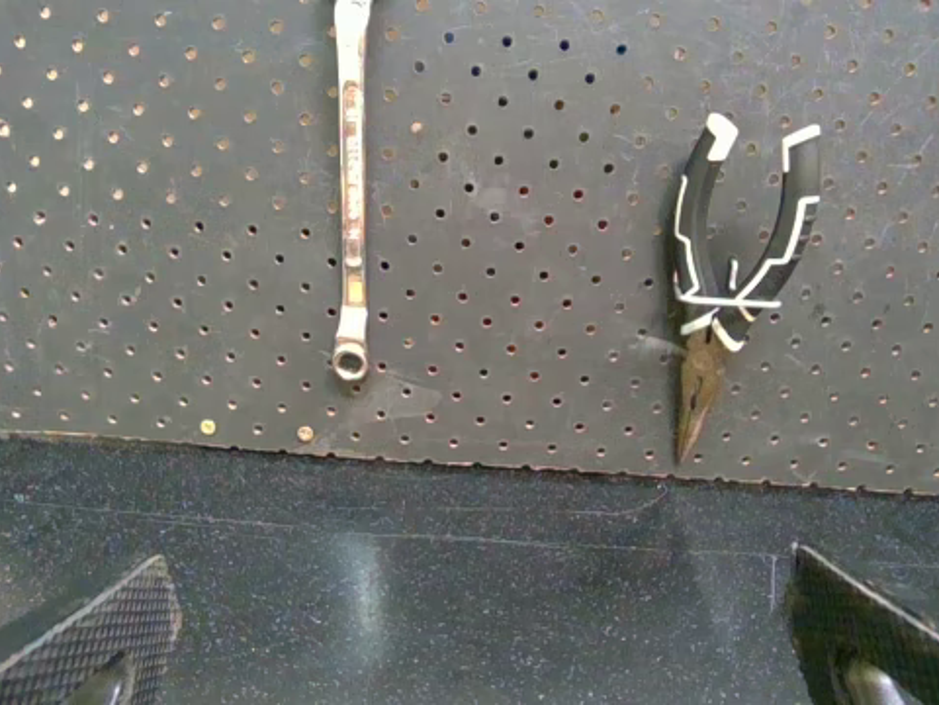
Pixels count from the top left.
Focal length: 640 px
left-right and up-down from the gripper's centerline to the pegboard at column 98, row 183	19.2 centimetres left, then 1.2 centimetres up.
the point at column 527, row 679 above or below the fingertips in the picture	Below.
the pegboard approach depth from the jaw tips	22.6 centimetres.
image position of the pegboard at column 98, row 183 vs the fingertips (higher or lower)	Higher.
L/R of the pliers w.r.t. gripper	Right.
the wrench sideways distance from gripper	7.3 centimetres left.
